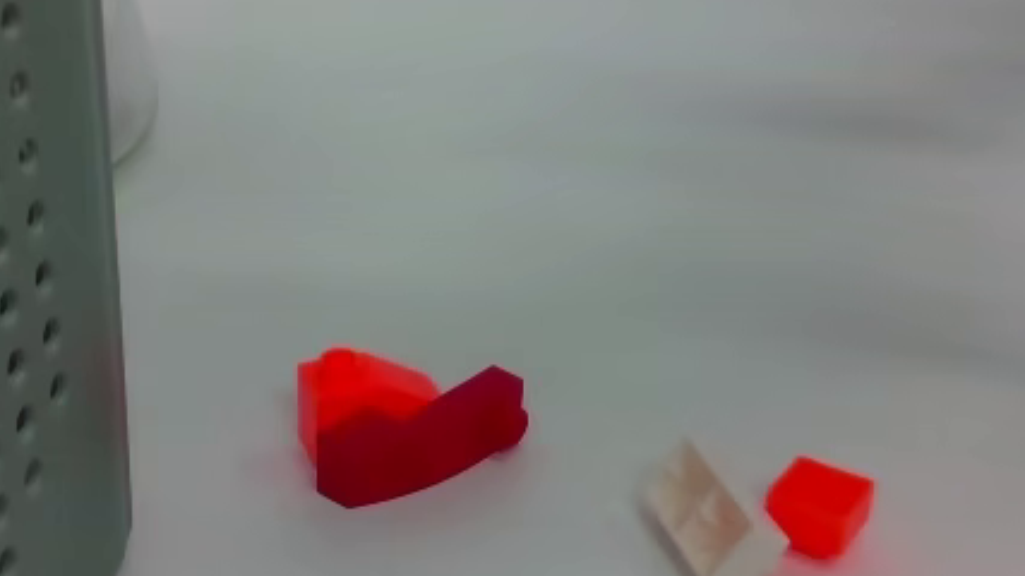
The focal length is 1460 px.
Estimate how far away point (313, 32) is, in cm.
58.3
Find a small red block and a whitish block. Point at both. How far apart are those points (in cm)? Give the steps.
Small red block: pixel (822, 505), depth ~ 28.3 cm
Whitish block: pixel (726, 541), depth ~ 27.6 cm
Difference across the image ~ 2.1 cm
Depth difference = 28.3 - 27.6 = 0.7 cm
Straight-line distance = sqrt(difference across the image**2 + depth difference**2) = sqrt(2.1**2 + 0.7**2) = 2.2 cm
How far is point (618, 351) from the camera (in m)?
0.36
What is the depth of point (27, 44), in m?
0.21
